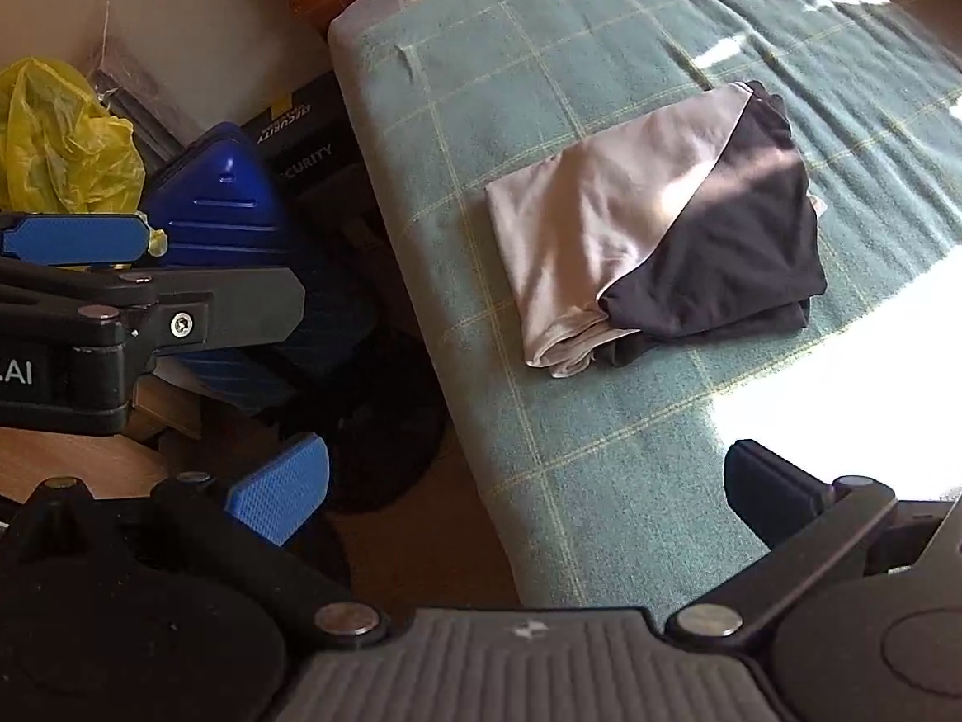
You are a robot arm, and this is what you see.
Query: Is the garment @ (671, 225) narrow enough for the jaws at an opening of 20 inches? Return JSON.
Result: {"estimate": true}
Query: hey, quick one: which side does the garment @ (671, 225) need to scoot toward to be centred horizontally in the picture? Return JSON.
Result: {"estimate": "left"}
